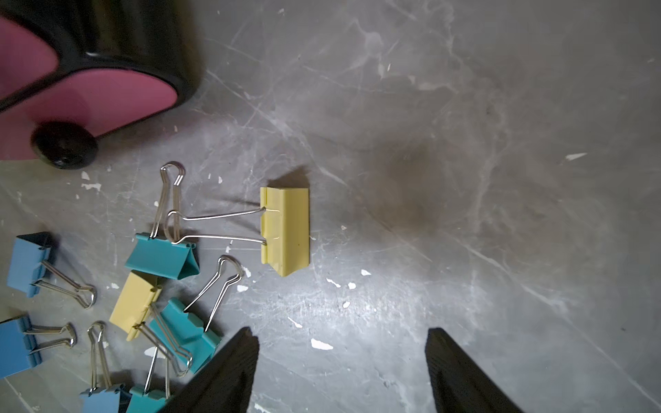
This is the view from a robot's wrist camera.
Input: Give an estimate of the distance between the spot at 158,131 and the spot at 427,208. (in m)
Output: 0.209
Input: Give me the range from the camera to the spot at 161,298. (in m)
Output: 0.202
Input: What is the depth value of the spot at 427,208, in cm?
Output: 14.2
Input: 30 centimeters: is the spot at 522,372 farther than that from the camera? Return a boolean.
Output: false
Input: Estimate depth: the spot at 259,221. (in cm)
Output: 17.1
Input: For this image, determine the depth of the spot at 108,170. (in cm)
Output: 20.0
